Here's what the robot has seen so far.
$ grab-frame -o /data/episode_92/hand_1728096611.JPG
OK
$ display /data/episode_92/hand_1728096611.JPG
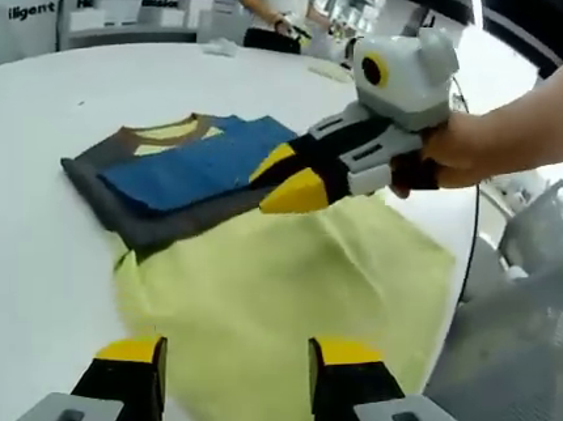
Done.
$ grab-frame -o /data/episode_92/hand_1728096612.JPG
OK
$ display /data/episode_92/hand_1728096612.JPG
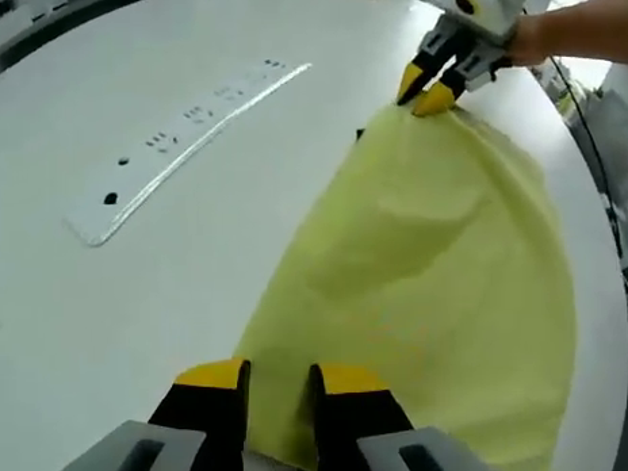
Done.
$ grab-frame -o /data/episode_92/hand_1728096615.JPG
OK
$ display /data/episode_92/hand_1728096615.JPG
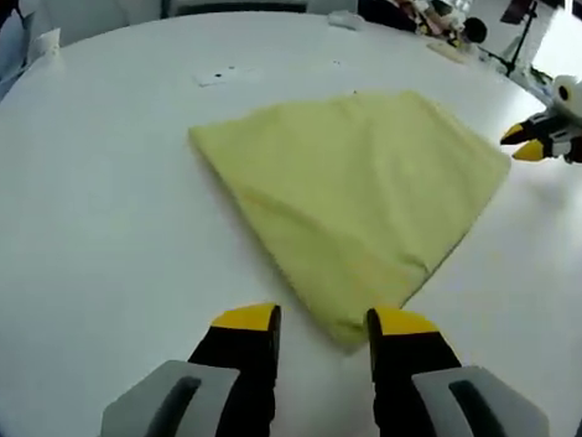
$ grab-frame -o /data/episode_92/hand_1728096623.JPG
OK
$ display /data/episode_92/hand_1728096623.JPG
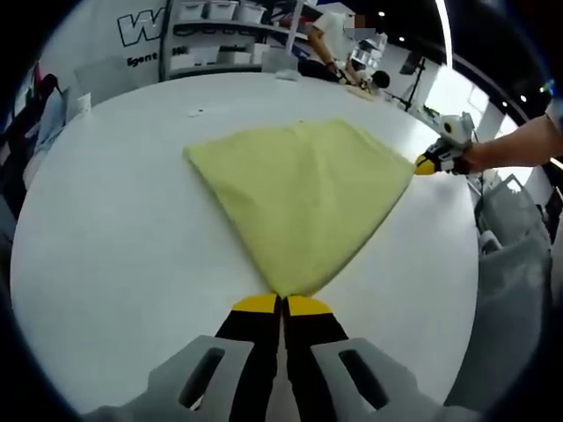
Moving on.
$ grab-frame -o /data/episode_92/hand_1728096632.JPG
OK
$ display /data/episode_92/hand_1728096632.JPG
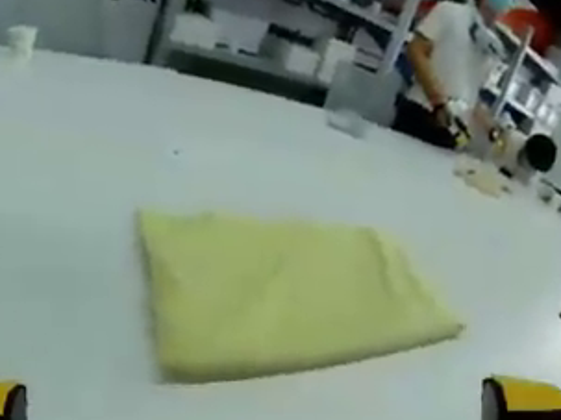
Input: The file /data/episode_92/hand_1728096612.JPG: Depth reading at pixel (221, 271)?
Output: Its depth is about 0.144 metres.
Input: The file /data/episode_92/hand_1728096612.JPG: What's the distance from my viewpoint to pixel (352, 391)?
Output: 0.084 metres.
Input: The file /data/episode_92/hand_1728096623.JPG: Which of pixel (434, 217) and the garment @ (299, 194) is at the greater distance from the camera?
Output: Pixel (434, 217) is the farther one.
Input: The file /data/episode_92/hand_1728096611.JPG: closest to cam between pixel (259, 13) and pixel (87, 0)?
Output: Pixel (259, 13) sits closer.
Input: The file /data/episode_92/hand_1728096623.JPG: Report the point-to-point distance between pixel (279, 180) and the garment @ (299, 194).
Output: I get 0.027 metres.
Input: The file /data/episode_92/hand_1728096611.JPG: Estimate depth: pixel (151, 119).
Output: Approximately 0.366 metres.
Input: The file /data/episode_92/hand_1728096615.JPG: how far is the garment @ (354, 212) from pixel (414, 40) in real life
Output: Estimated: 1.160 metres.
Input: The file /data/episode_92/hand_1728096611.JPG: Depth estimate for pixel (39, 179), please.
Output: 0.209 metres from the camera.
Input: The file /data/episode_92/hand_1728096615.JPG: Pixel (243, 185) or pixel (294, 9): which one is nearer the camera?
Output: Should be pixel (243, 185).
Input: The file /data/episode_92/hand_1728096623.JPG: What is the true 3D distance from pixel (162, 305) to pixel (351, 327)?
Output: Estimated: 0.137 metres.
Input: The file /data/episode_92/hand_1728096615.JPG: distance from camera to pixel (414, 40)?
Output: Looks like 0.879 metres.
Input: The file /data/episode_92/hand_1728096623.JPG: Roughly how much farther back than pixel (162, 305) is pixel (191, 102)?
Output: That's about 0.258 metres.
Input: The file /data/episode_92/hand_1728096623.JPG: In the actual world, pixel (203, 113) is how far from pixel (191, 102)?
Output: 0.108 metres or so.
